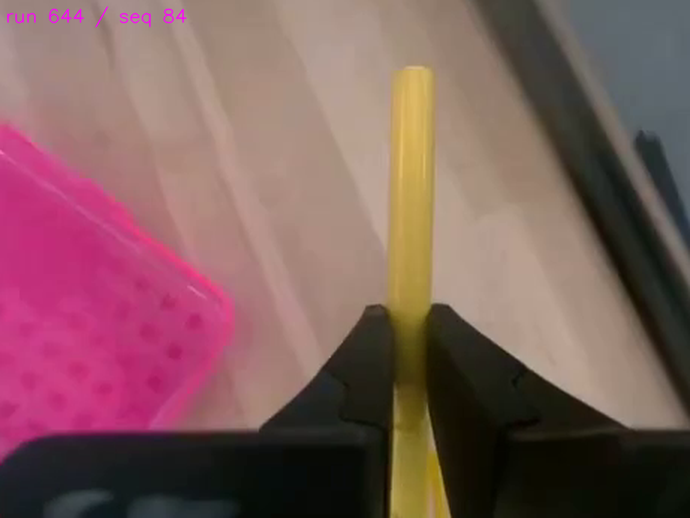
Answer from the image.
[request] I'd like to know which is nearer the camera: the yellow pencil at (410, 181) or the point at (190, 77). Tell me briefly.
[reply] I'd say the yellow pencil at (410, 181).
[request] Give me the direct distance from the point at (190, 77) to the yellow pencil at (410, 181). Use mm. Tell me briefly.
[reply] They're about 194mm apart.
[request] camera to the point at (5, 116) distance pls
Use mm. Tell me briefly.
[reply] The depth is 253mm.
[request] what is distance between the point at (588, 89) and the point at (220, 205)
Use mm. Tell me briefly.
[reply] Close to 189mm.
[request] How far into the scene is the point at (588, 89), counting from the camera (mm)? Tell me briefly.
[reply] Its depth is about 232mm.
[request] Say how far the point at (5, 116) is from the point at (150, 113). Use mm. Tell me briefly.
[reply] I get 76mm.
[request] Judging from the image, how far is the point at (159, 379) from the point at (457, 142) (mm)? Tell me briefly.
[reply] Close to 185mm.
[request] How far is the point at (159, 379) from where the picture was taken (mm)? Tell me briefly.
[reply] About 230mm.
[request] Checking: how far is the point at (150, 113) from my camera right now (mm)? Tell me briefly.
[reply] The depth is 251mm.
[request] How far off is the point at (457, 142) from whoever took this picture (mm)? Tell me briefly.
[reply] That's 244mm.
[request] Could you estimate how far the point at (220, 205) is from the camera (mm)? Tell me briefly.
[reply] 244mm or so.
